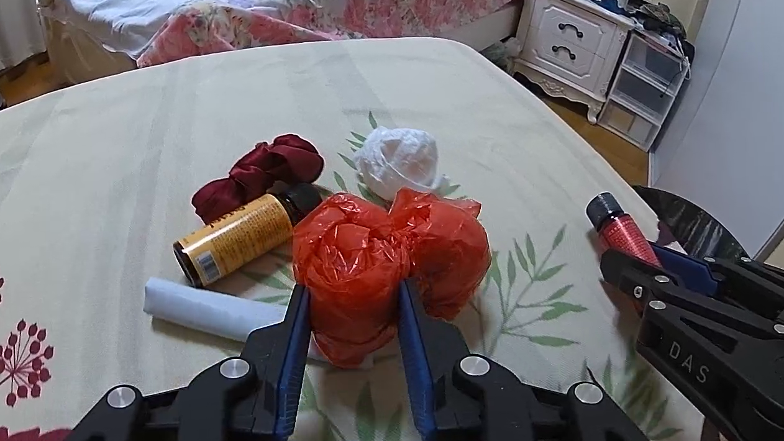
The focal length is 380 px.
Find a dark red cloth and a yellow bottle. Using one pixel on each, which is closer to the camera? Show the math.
Dark red cloth: at (261, 179), depth: about 17.7 cm
Yellow bottle: at (243, 241), depth: about 15.3 cm
Comparison: 15.3 < 17.7
Answer: yellow bottle
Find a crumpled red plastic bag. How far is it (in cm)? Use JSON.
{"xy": [392, 244], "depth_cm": 11.6}
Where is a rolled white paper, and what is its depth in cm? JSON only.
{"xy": [205, 309], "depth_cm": 13.6}
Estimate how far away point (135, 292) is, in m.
0.149
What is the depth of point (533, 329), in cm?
14.9
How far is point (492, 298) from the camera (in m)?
0.161
